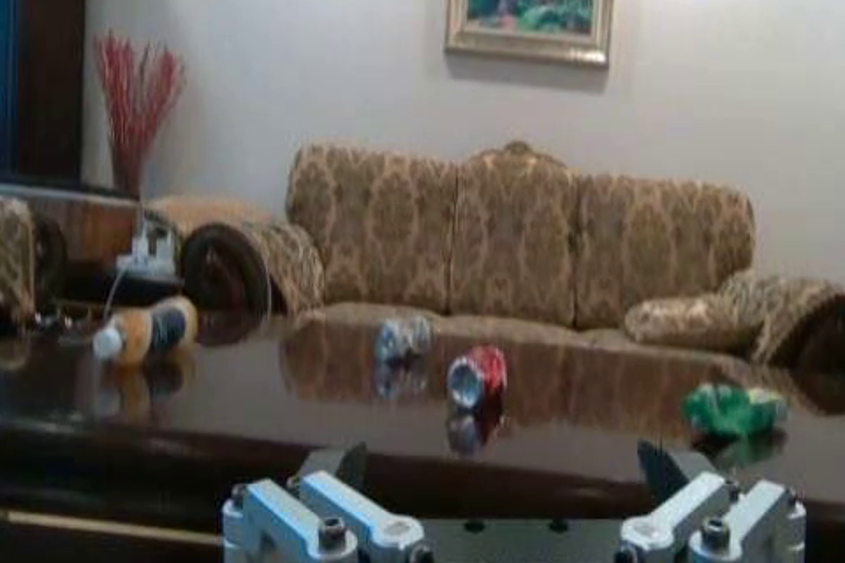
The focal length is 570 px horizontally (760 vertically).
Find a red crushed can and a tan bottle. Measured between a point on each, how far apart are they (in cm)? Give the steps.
Red crushed can: pixel (477, 373), depth ≈ 82.3 cm
Tan bottle: pixel (161, 328), depth ≈ 91.3 cm
Gap in the image plane ≈ 51.1 cm
Depth gap = 91.3 − 82.3 = 9.0 cm
Distance = √(gap in the image plane² + depth gap²) = √(51.1² + 9.0²) = 51.9 cm
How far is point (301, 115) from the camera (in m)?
2.807
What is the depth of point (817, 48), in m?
2.718
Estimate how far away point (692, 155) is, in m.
2.759
